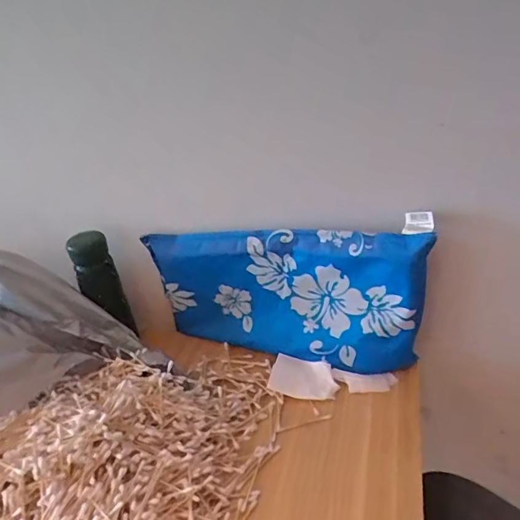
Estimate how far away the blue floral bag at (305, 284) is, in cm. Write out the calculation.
Edges: (152, 260), (436, 239)
True span ≈ 37.2 cm
Apparent span = √((436 - 152)² + (260 - 239)²) = 285 px
Focal length ≈ 460 px
Distance = focal length · true span / apparent span = 460 · 37.2 / 285 = 60.0 cm
